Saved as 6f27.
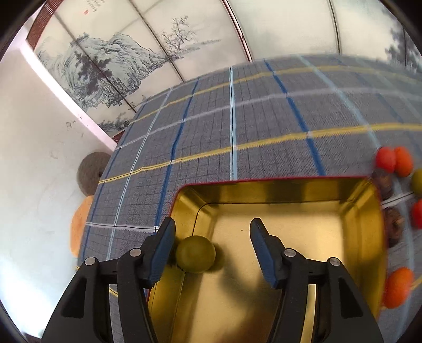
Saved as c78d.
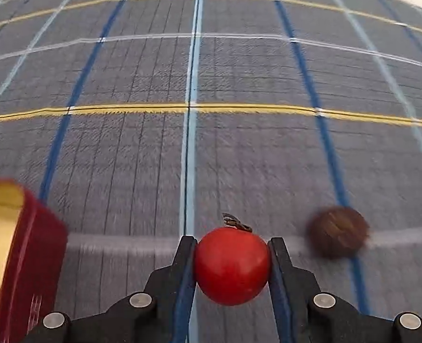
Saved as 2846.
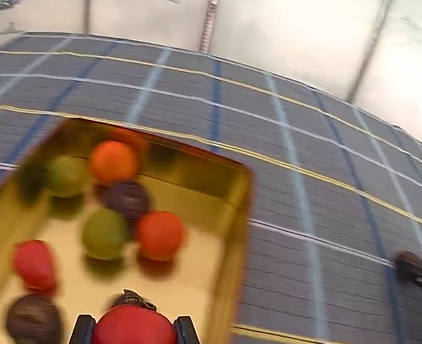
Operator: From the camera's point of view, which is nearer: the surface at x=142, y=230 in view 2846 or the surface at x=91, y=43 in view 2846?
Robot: surface at x=142, y=230 in view 2846
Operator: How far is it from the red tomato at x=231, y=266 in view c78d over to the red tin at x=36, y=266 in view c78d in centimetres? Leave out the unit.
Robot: 10.6
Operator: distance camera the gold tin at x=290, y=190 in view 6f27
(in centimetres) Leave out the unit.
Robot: 12.3
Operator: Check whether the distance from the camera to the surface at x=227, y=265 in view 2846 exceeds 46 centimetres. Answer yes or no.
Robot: No.
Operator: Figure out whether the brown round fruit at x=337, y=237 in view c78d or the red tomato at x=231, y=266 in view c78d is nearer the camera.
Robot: red tomato
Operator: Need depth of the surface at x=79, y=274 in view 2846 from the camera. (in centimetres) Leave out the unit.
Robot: 20.7
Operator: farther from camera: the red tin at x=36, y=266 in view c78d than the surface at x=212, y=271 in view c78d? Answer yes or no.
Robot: Yes.
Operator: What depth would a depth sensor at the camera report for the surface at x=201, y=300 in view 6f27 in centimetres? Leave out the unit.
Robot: 12.8
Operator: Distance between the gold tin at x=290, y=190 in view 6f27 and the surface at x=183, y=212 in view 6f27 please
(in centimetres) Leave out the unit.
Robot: 9.9
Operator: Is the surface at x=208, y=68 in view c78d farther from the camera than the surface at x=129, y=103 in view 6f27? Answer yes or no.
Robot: No.
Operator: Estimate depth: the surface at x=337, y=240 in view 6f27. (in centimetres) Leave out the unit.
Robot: 10.8
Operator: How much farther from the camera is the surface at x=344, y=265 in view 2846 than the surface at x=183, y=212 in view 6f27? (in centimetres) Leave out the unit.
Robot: 13.8
